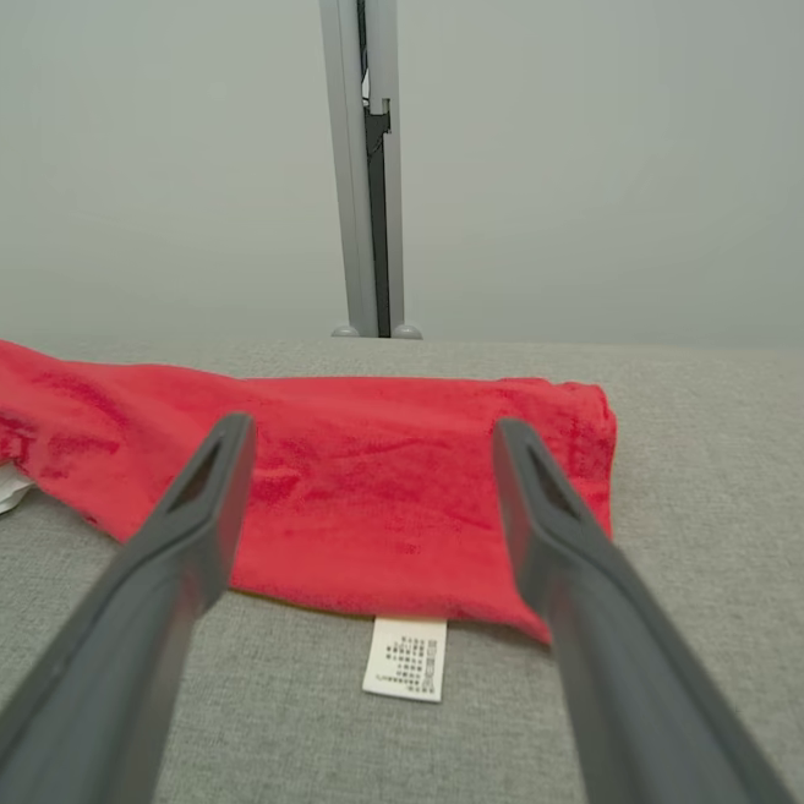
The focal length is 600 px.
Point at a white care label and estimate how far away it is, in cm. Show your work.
Position in the image: (402, 676)
Edge pixels: (401, 696), (407, 618)
Span in pixels = sqrt((407 - 401)^2 + (696 - 618)^2) = 78 px
Physical span: about 2.7 cm
Depth = focal length * physical span / span in pixels = 600 * 2.7 / 78 = 20.8 cm
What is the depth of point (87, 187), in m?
0.720
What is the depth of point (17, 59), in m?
0.656
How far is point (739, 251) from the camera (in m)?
0.642
